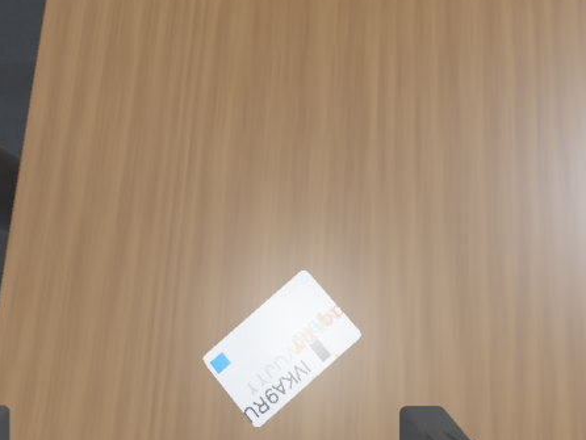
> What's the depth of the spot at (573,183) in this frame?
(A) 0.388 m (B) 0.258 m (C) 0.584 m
A
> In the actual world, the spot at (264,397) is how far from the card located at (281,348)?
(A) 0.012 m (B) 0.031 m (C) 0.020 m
B
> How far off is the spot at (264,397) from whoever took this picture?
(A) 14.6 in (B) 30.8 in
A
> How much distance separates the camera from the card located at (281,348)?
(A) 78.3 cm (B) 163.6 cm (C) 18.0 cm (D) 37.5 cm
D
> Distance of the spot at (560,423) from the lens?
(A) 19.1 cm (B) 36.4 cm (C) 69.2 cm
B
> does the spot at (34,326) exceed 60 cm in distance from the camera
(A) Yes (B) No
B
